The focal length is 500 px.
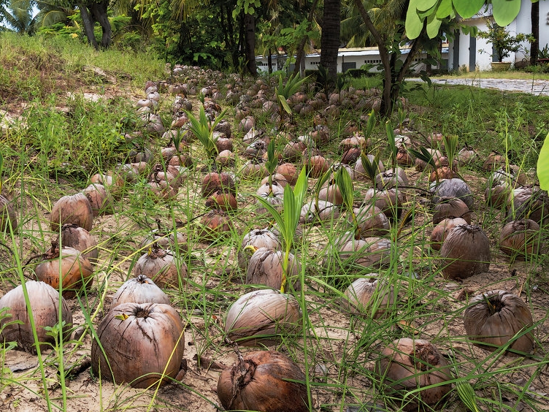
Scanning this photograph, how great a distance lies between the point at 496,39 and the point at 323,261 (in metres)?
23.9

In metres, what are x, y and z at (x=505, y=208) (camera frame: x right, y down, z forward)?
(1.10, 0.01, 2.35)

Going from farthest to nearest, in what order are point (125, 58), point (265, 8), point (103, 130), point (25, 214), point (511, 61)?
point (511, 61), point (265, 8), point (125, 58), point (103, 130), point (25, 214)

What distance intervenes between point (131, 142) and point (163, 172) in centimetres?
72

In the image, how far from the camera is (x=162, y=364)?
121 cm

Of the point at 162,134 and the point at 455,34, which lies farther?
the point at 455,34

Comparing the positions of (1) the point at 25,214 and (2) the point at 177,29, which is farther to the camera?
(2) the point at 177,29

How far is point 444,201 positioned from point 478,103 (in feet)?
15.1

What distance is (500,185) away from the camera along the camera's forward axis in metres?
2.53

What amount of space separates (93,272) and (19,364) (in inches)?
18.0

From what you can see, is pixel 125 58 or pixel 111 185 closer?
pixel 111 185

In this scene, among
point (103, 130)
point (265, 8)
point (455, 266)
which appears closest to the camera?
point (455, 266)

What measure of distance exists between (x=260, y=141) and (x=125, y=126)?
1086 millimetres

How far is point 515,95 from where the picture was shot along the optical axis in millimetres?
7878

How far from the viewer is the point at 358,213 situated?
6.81ft

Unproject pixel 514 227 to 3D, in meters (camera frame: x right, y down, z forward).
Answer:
(0.98, 0.09, 2.02)

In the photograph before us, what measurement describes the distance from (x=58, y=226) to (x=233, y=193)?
85cm

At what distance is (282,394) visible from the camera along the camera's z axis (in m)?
1.12

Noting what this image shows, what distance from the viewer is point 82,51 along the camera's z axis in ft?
24.5

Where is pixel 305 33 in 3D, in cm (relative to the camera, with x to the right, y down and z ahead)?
(33, -181, 514)

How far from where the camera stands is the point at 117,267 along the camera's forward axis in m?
1.91

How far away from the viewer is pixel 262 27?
14.3 metres

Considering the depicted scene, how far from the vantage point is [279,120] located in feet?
14.9
